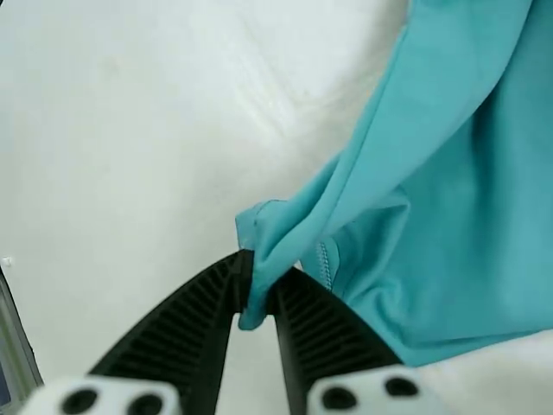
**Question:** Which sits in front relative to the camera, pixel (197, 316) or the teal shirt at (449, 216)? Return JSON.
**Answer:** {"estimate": "pixel (197, 316)"}

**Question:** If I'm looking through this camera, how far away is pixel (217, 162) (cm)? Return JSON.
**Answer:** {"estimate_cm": 28.1}

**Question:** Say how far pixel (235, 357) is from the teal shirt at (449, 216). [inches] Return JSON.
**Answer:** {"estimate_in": 7.3}

